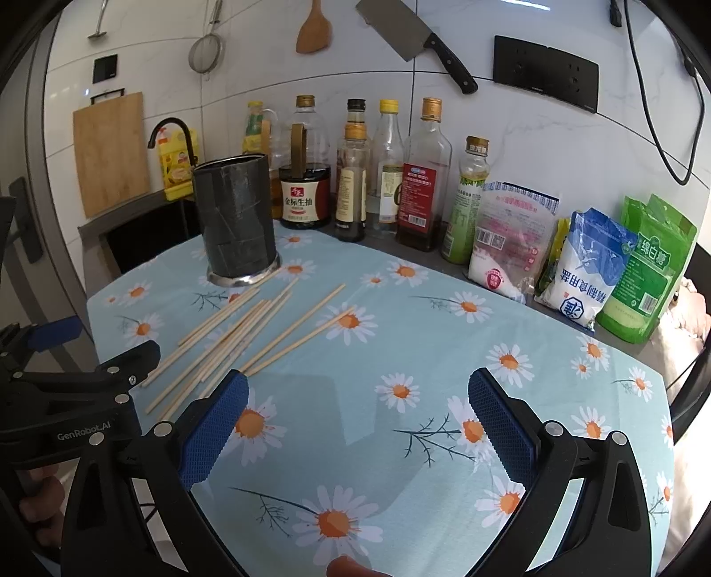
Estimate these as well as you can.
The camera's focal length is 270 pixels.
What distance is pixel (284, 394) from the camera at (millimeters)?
225mm
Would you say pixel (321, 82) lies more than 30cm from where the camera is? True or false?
True
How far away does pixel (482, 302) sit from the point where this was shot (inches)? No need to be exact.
14in
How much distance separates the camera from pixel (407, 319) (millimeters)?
315mm
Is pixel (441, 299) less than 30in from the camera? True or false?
True
